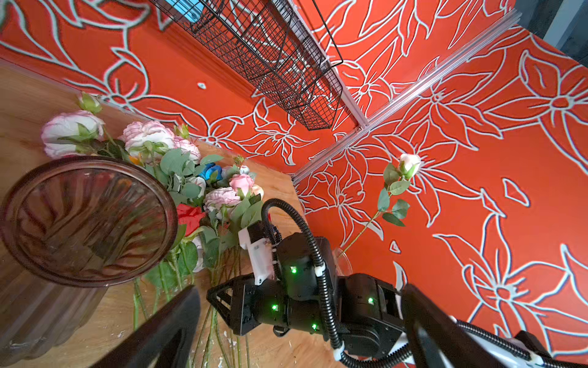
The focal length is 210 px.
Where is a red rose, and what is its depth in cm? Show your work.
Pixel: (190, 215)
Endpoints: (186, 205), (197, 228)
Span in the image = √((197 - 186)² + (228 - 205)²) = 25 px
True span ≈ 4.2 cm
Distance = focal length × true span / span in the image = 210 × 4.2 / 25 = 35.3 cm
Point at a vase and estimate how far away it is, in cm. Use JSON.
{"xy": [88, 228], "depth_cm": 17.3}
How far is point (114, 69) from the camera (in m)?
0.414
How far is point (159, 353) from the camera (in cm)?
7.1
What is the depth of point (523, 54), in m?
0.643
